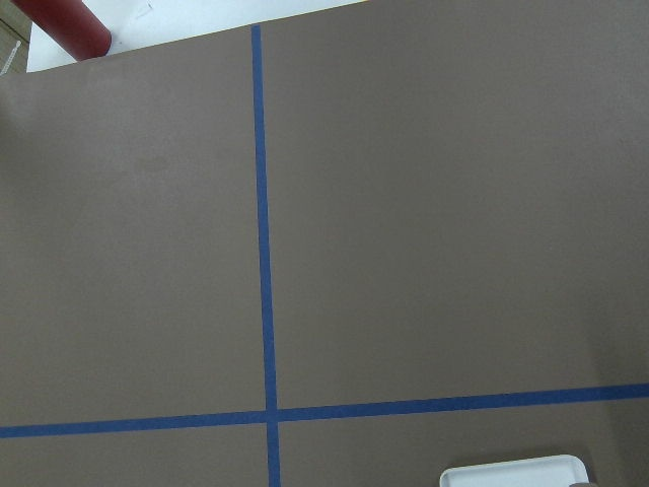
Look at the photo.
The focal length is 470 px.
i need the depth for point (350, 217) 43.4 centimetres or so.
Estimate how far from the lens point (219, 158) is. About 47.6 centimetres from the camera.
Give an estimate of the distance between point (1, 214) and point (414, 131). Roughly 44.8 centimetres in a straight line.
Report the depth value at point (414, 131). Estimated at 44.3 centimetres.
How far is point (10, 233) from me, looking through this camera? 50.3 centimetres or so.
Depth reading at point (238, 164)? That's 47.0 centimetres.
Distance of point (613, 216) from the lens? Estimated at 39.0 centimetres.
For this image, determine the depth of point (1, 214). 51.2 centimetres or so.
